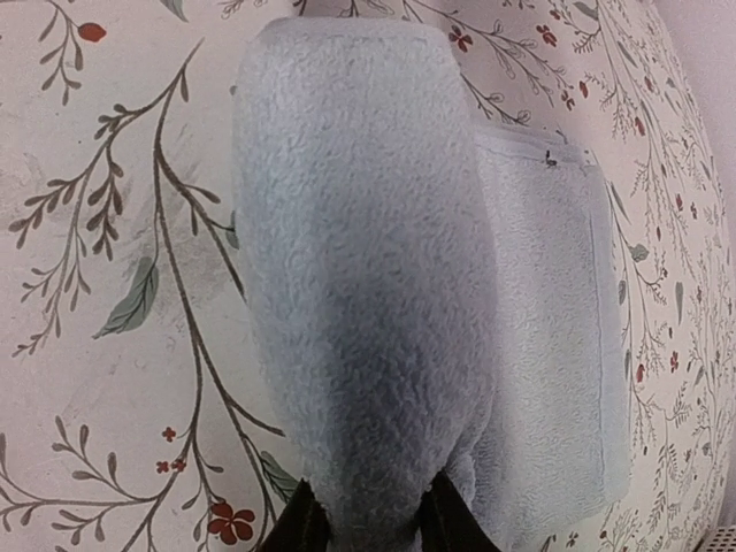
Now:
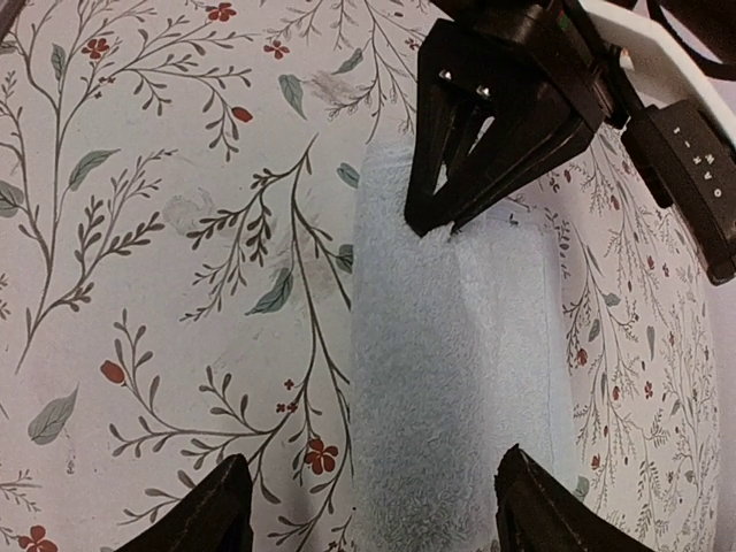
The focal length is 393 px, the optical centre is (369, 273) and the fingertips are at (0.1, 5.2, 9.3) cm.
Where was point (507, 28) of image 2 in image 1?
out of view
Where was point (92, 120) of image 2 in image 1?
out of view
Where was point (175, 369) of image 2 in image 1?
[19, 424]
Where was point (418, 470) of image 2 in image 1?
out of view
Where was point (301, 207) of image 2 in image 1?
[170, 155]
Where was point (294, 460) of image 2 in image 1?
[195, 530]
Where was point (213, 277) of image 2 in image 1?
[45, 287]
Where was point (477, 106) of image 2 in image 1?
out of view
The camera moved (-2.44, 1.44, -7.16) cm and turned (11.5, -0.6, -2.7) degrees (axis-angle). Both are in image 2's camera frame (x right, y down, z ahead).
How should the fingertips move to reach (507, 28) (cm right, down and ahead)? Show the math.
Same point in image 1: out of view, so can't triangulate
Estimated depth ≈ 9.1 cm
Right of the camera ≈ 3.9 cm
Down from the camera ≈ -6.9 cm
From the fingertips = (right, down, depth) - fingertips = (3.9, -6.9, 9.1) - (0.1, 5.2, 9.3) = (3.8, -12.1, -0.2) cm
Is that point where the fingertips would close? no
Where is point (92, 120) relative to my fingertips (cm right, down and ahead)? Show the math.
Same point in image 1: out of view, so can't triangulate
Estimated depth ≈ 14.3 cm
Right of the camera ≈ -13.0 cm
Down from the camera ≈ -7.2 cm
From the fingertips = (right, down, depth) - fingertips = (-13.0, -7.2, 14.3) - (0.1, 5.2, 9.3) = (-13.1, -12.4, 5.0) cm
Is that point where the fingertips would close? no
